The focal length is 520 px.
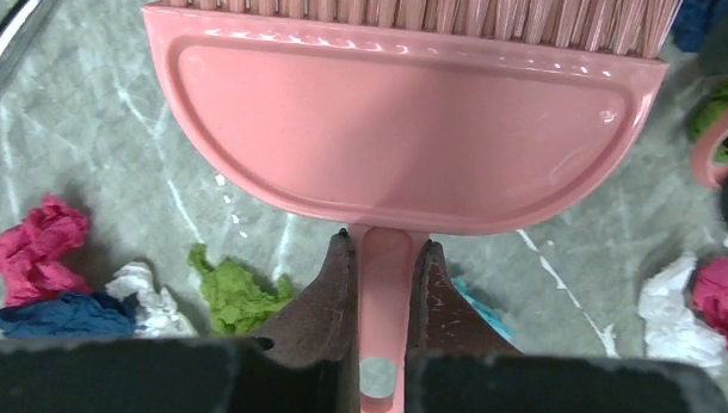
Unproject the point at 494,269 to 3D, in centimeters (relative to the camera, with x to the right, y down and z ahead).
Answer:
(6.8, 3.2, 26.2)

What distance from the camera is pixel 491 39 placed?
0.11 m

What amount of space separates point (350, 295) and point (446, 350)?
0.03 metres

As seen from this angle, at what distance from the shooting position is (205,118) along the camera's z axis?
12.8cm

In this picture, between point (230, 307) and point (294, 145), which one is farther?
point (230, 307)

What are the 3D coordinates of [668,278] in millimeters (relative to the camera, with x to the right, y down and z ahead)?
(153, 36, 243)

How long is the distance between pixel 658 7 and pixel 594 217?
0.551ft

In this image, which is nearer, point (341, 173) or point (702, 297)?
point (341, 173)

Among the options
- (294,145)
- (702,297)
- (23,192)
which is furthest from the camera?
(23,192)

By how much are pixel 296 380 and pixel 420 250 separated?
0.09m

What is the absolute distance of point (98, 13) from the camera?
0.24m

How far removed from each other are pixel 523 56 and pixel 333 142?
0.05 m

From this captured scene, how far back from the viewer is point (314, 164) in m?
0.13

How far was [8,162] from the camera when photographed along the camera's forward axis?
262 mm

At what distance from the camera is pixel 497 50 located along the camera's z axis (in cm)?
10.9

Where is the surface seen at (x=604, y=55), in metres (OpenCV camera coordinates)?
(0.052, -0.033, 0.106)

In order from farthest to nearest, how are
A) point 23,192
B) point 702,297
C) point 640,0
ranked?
point 23,192 > point 702,297 > point 640,0

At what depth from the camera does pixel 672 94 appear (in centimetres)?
23.4

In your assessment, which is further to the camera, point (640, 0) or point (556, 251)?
point (556, 251)

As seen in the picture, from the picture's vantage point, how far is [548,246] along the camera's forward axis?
10.15 inches

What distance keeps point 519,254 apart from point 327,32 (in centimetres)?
18.3

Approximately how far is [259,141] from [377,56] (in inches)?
1.45

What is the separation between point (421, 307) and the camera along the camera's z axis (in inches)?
3.70
